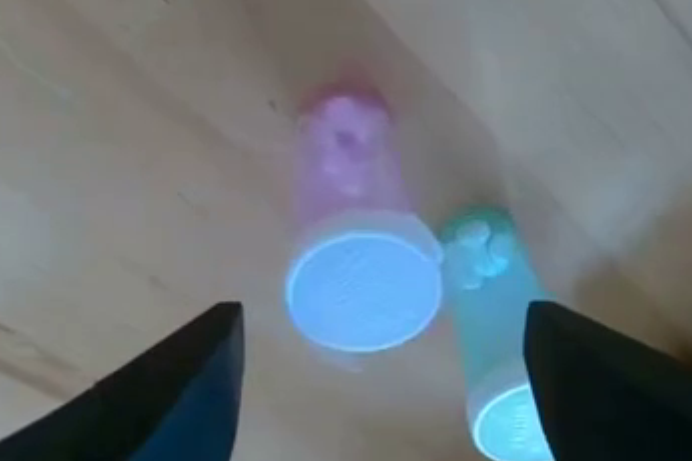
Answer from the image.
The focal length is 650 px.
Input: Coming at the green bottle seen at 499,340 from the same side as the pink bottle seen at 347,240: is that the right or left in the camera image?
Output: left
Input: From the camera's view, can you rule out the pink bottle seen at 347,240 being to the left of the green bottle seen at 499,340?
Output: no
